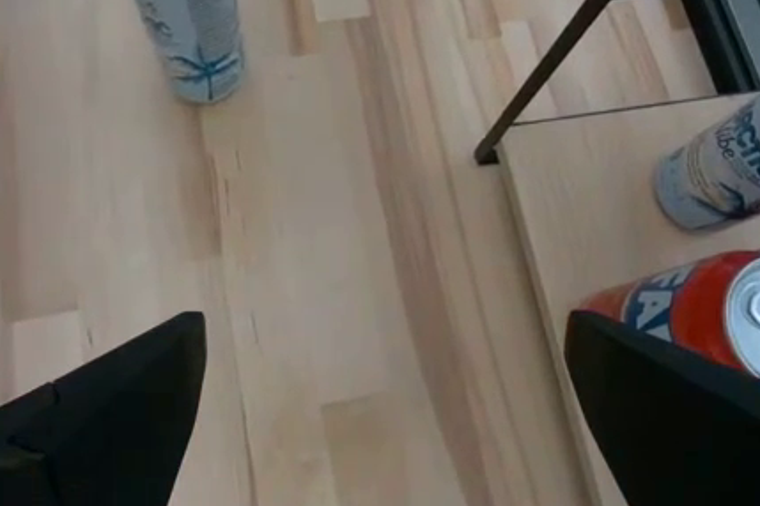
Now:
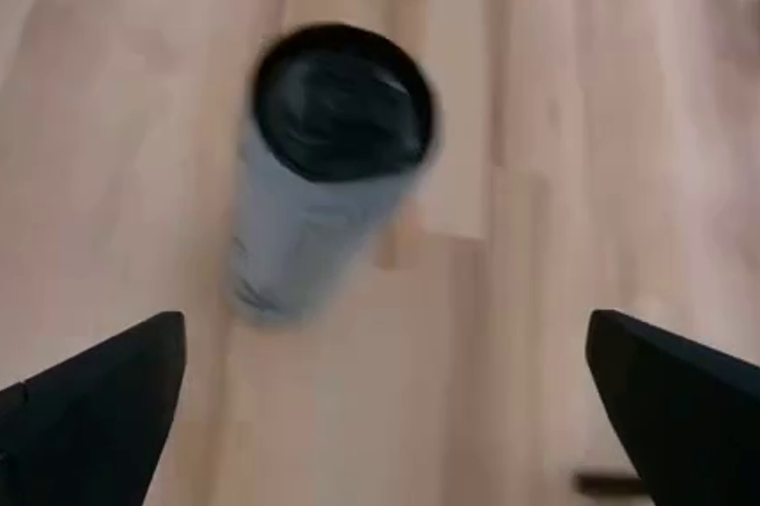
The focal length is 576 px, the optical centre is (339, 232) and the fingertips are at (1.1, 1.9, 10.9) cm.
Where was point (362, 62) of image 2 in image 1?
out of view
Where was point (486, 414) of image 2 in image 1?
[399, 136]
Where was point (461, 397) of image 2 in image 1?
[378, 128]
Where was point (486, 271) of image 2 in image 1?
[376, 36]
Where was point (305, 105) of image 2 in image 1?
out of view
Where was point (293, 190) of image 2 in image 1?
out of view
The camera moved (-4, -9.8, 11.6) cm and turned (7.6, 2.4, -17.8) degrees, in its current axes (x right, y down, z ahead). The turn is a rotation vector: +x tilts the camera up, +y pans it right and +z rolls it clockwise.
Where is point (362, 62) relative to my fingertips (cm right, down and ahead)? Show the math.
Same point in image 1: out of view, so can't triangulate
Estimated depth ≈ 16.7 cm
Right of the camera = (x − centre x) × depth / focal length = (362 − 339) × 16.7 / 576 = 0.7 cm
Down from the camera = (y − centre y) × depth / focal length = (62 − 232) × 16.7 / 576 = -4.9 cm
Offset = (right, down, depth) − fingertips = (0.7, -4.9, 16.7) − (1.1, 1.9, 10.9) = (-0.4, -6.8, 5.8) cm
If I closed now, would that point be between the fingertips? no
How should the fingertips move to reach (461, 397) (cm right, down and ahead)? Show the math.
Same point in image 1: (378, 128)
Lens distortion: small
Corrected for the turn = (378, 128) rotated by (-7.6, -2.4, 17.8) degrees = (372, 217)
Disparity in y = 217 − 397 = -180 px
Pixels from centre = 217 − 232 = -15 px
Depth = (focal length × move down − pixels from centre × move ahead) / disparity = (576 × (-9.8) − (-15) × 11.6) / (-180) = (-5644.8 − (-174)) / (-180) = -5470.8 / (-180) = 30.4 cm
Right of the camera = (x − centre x) × depth / focal length = (461 − 339) × 30.4 / 576 = 6.4 cm
Down from the camera = (y − centre y) × depth / focal length = (397 − 232) × 30.4 / 576 = 8.7 cm
Offset = (right, down, depth) − fingertips = (6.4, 8.7, 30.4) − (1.1, 1.9, 10.9) = (5.3, 6.8, 19.5) cm
If I closed now, would that point be between the fingertips? no
